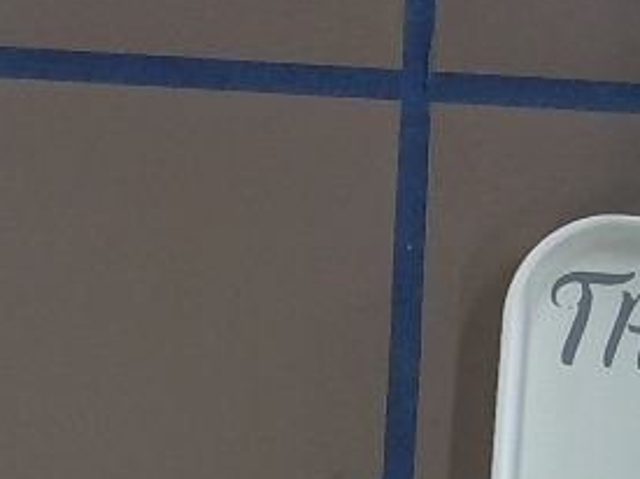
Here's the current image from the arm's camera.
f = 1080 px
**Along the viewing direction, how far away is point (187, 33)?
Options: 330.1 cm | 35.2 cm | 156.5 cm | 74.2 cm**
35.2 cm

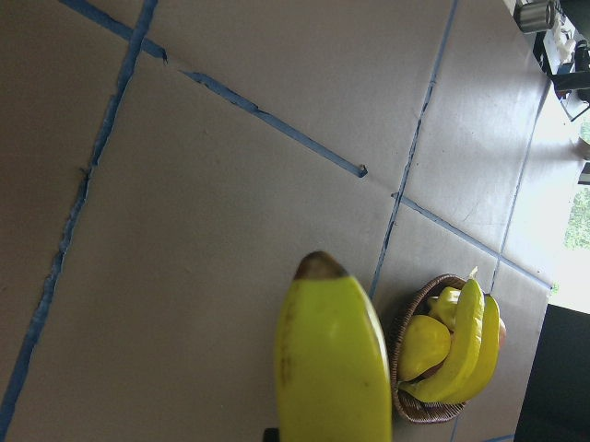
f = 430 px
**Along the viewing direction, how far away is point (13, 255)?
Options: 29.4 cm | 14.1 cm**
29.4 cm

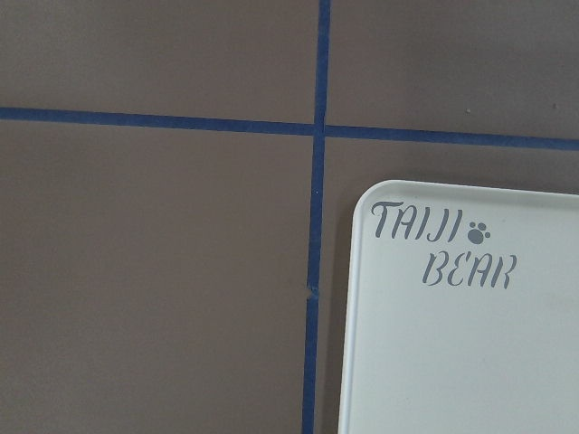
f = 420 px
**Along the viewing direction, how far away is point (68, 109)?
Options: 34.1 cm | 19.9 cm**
34.1 cm

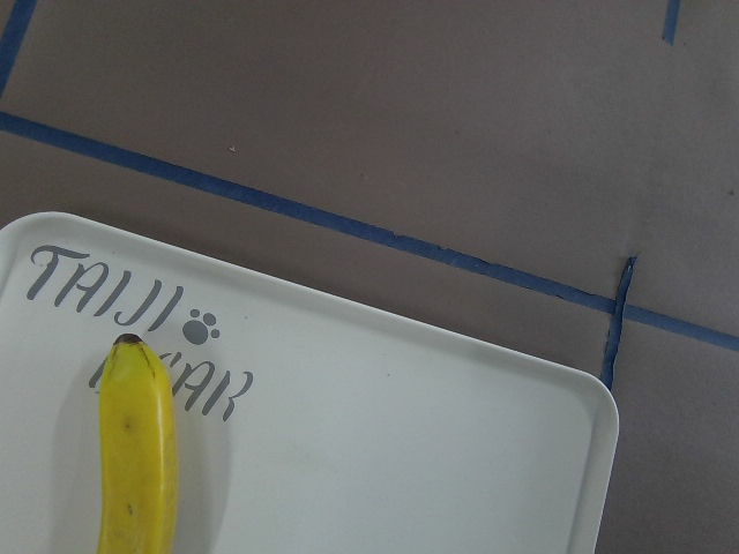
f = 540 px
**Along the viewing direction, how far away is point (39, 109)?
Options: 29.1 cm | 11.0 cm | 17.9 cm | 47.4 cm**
29.1 cm

